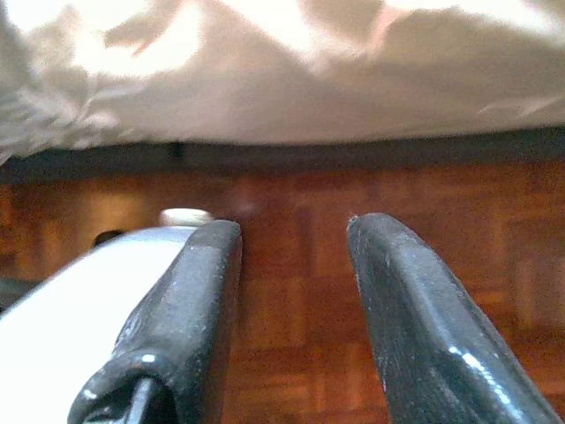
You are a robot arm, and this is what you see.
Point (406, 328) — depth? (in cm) About 6.2 cm.
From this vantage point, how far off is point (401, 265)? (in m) About 0.067 m.
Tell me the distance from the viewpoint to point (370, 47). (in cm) About 25.4 cm.
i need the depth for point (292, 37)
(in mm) About 250 mm.
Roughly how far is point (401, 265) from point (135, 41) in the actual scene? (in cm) About 25.3 cm.
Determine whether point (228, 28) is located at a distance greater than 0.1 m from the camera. Yes.
